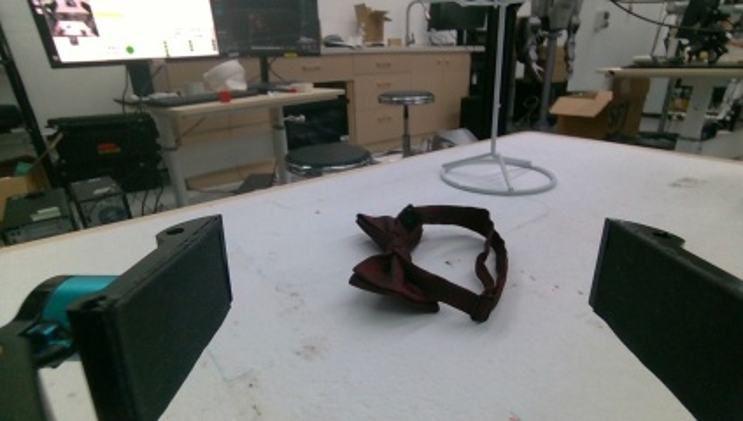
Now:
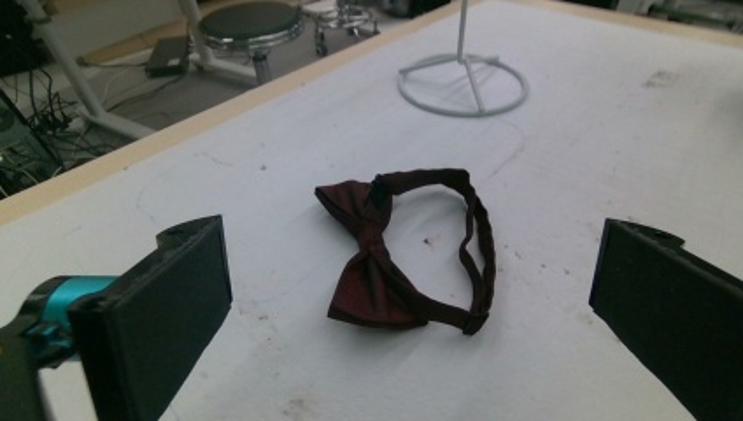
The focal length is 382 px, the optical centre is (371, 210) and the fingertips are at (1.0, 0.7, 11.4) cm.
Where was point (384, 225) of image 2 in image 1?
[412, 246]
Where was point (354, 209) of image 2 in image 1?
[386, 227]
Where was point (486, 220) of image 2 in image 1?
[503, 247]
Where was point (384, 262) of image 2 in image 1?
[406, 257]
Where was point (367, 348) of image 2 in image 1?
[380, 321]
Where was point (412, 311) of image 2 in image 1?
[426, 294]
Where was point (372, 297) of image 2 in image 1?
[390, 276]
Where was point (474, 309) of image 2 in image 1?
[482, 294]
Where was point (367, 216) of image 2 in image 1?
[396, 231]
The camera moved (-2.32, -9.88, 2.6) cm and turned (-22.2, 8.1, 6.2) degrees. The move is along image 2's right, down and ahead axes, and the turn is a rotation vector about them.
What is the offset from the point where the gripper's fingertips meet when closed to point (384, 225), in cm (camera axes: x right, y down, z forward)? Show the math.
Match in image 1: (412, 246)
Lens distortion: small
Without the rotation = (412, 246) rotated by (22.2, -8.1, -6.2) degrees = (353, 93)
Disparity in y = 93 - 225 = -132 px
Pixels from centre = 93 - 210 = -117 px
Depth = (focal length * move down - pixels from centre * move ahead) / disparity = (382 * (-9.88) - (-117) * 2.6) / (-132) = (-3774.16 - (-304.2)) / (-132) = -3469.96 / (-132) = 26.3 cm
Right of the camera = (x - centre x) * depth / focal length = (384 - 371) * 26.3 / 382 = 0.9 cm
Down from the camera = (y - centre y) * depth / focal length = (225 - 210) * 26.3 / 382 = 1.0 cm
From the fingertips = (right, down, depth) - fingertips = (0.9, 1.0, 26.3) - (1.0, 0.7, 11.4) = (-0.1, 0.3, 14.9) cm
Between the fingers? no
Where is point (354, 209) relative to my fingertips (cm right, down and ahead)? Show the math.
Match in image 1: (386, 227)
Lens distortion: small
Without the rotation = (386, 227) rotated by (22.2, -8.1, -6.2) degrees = (324, 75)
Disparity in y = 75 - 209 = -134 px
Pixels from centre = 75 - 210 = -135 px
Depth = (focal length * move down - pixels from centre * move ahead) / disparity = (382 * (-9.88) - (-135) * 2.6) / (-134) = (-3774.16 - (-351)) / (-134) = -3423.16 / (-134) = 25.5 cm
Right of the camera = (x - centre x) * depth / focal length = (354 - 371) * 25.5 / 382 = -1.1 cm
Down from the camera = (y - centre y) * depth / focal length = (209 - 210) * 25.5 / 382 = -0.1 cm
From the fingertips = (right, down, depth) - fingertips = (-1.1, -0.1, 25.5) - (1.0, 0.7, 11.4) = (-2.1, -0.8, 14.1) cm
Between the fingers? no
